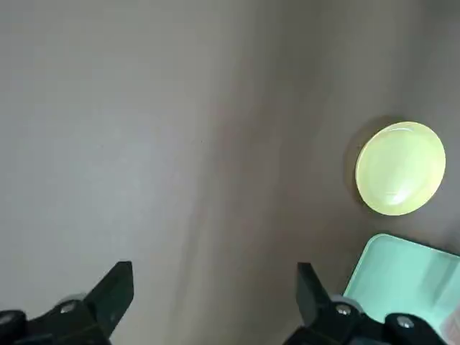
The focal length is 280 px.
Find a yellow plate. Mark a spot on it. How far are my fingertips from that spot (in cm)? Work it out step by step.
Where the fingertips would meet: pixel (216, 266), depth ~ 15.6 cm
Yellow plate: pixel (401, 162), depth ~ 55.0 cm
Ahead = object depth - fingertip depth = 55.0 - 15.6 = 39.4 cm
Right of the fingertips ~ 34.7 cm
Down from the fingertips ~ -7.9 cm
Distance = sqrt(ahead**2 + right**2 + down**2) = sqrt(39.4**2 + 34.7**2 + (-7.9)**2) = 53.1 cm
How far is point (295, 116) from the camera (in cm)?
51.3
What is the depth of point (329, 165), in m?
0.540
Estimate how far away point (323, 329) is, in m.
0.083
